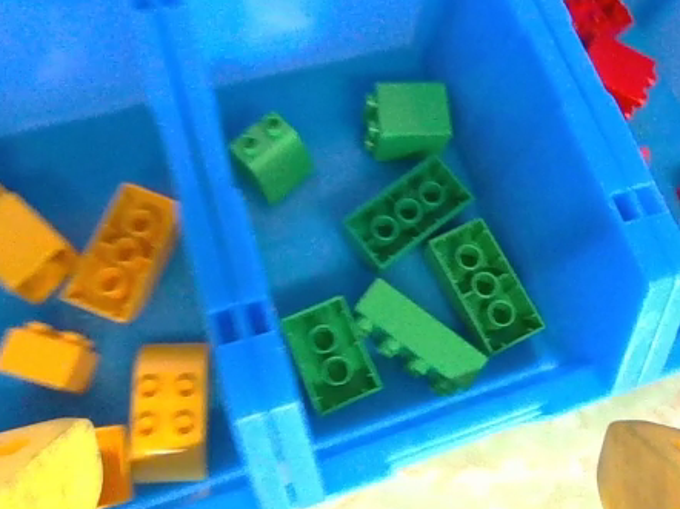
**Question:** Going 11cm along the direction the fingers point: short of the green brick at [422, 200] still? (yes/no)
**Answer:** Yes.

**Question:** Closer to the TCP: the green lego at [336, 369] or the orange-yellow lego at [123, 259]?
**Answer:** The green lego.

**Question:** Left of the end effector or right of it, where's the green brick at [422, 200]?
**Answer:** Right.

